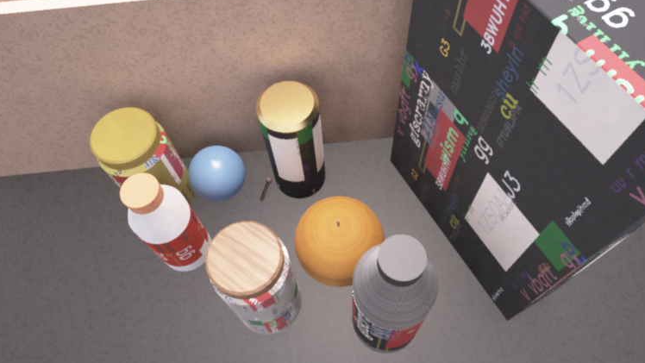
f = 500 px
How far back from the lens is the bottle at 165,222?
Looks like 16.2 inches.
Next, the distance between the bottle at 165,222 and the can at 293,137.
4.9 inches or so.
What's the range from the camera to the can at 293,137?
Its depth is about 16.5 inches.
